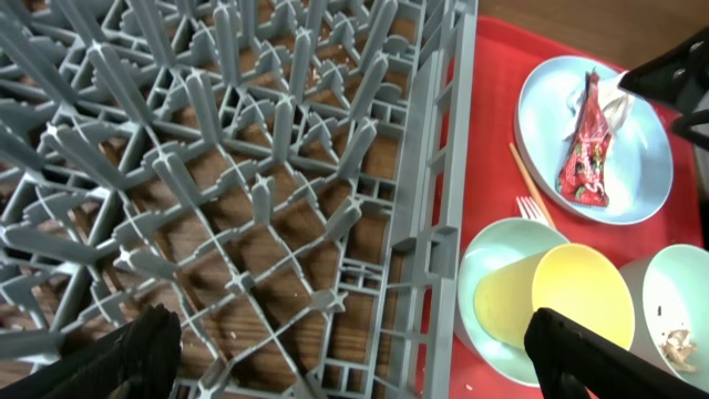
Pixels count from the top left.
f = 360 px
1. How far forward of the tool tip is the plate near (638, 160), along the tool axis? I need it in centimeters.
29.3 centimeters
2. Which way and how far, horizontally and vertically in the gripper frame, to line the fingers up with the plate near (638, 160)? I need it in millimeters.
right by 305 millimeters / down by 57 millimeters
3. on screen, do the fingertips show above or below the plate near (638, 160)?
below
